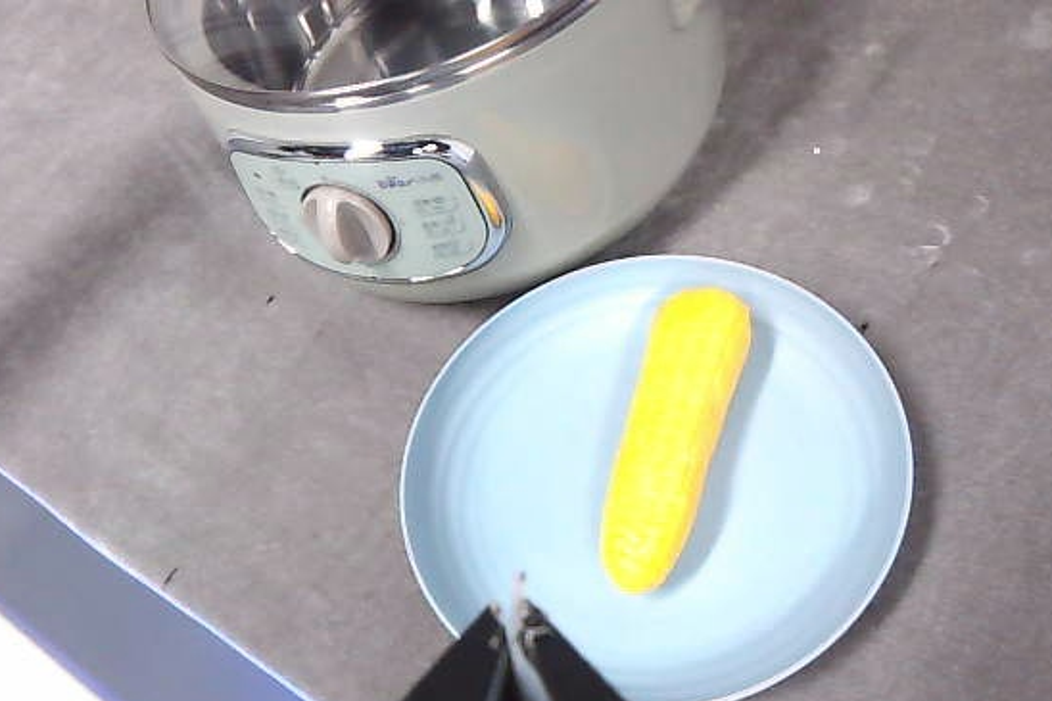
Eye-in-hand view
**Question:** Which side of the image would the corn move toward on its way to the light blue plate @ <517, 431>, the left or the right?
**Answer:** left

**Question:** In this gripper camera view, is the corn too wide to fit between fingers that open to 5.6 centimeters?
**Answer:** No.

